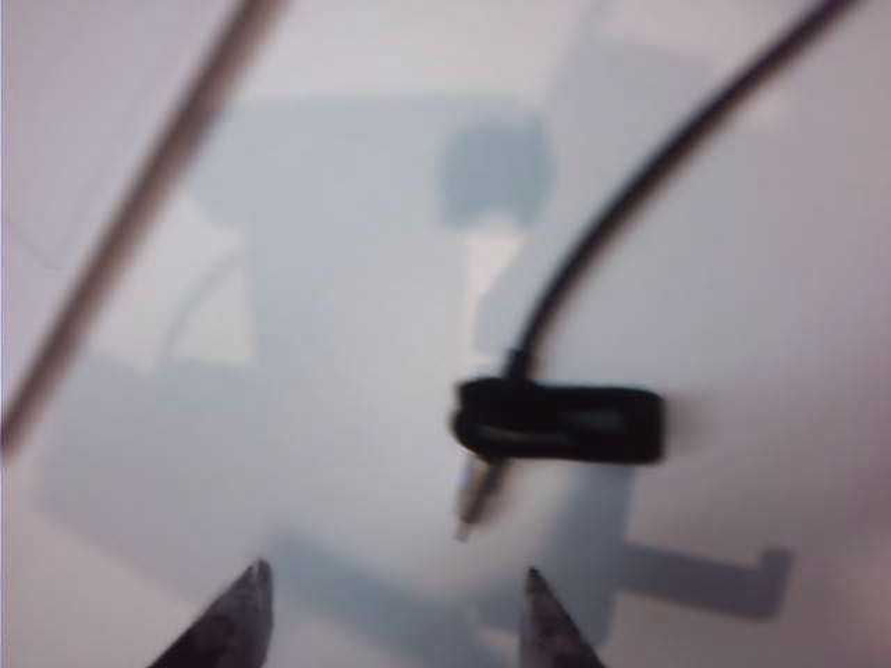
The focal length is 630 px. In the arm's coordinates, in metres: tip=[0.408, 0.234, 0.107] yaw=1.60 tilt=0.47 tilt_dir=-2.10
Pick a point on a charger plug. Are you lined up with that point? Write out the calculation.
Charger plug: pixel (475, 503)
Spot straight below the gripper: (508, 436)
Gap right in the picture ~ -0.011 m
Gap up in the picture ~ -0.024 m
Picture right, in the arm's axes = (cos(yaw), sin(yaw)) = (cos(1.60), sin(1.60)) = (-0.029, 1.000)
Picture up, in the arm's axes = (-sin(yaw), cos(yaw)) = (-1.000, -0.029)
Move = gap right * picture right + gap up * picture up = -0.011 * (-0.029, 1.000) + (-0.024) * (-1.000, -0.029) = (0.024, -0.010) m
Target = tip + move = (0.408, 0.234) + (0.024, -0.010) = (0.432, 0.224) m
Distance to move = sqrt(0.024**2 + (-0.010)**2) = 0.026 m
Lined up (within 0.02 m)? 0.026 >= 0.02, so no
